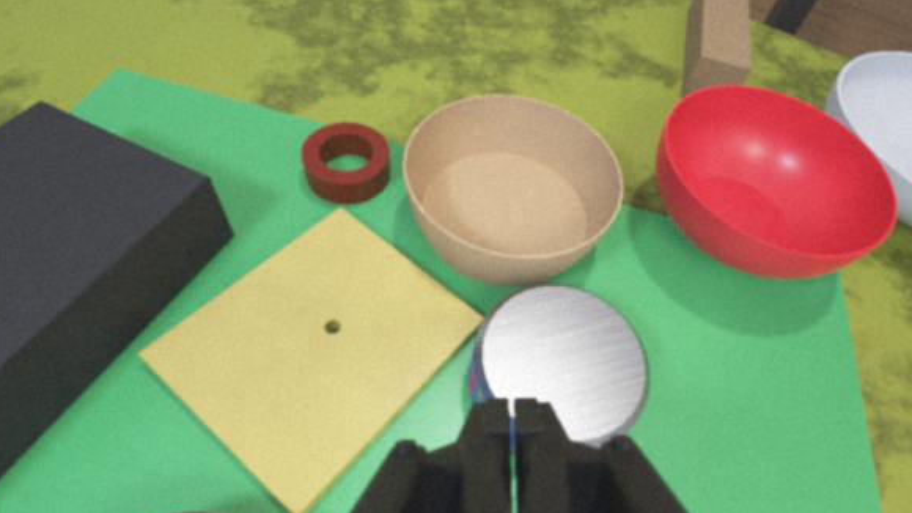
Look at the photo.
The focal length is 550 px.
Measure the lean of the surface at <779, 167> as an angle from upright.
43 degrees
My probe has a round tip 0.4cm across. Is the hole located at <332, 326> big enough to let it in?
yes
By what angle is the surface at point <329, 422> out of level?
0 degrees
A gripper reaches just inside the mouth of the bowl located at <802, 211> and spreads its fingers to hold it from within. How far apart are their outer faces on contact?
13.3cm
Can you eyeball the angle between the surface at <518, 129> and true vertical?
14 degrees
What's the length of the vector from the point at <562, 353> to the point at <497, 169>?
14.7cm
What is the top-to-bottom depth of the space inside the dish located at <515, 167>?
4.0cm
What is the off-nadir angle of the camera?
35 degrees
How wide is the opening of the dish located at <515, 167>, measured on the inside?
12.1cm
